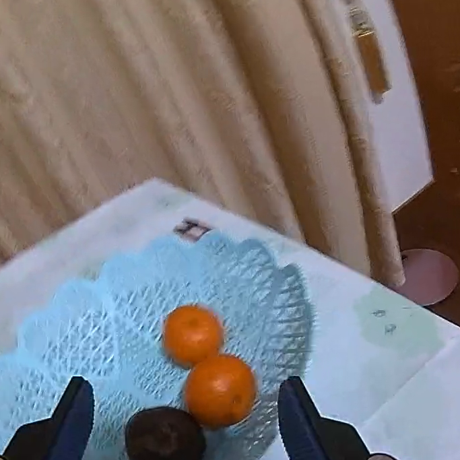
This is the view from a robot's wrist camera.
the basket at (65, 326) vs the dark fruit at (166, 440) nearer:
dark fruit
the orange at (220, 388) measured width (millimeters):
41
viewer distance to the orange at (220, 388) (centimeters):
21.1
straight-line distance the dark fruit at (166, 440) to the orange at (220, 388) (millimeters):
40
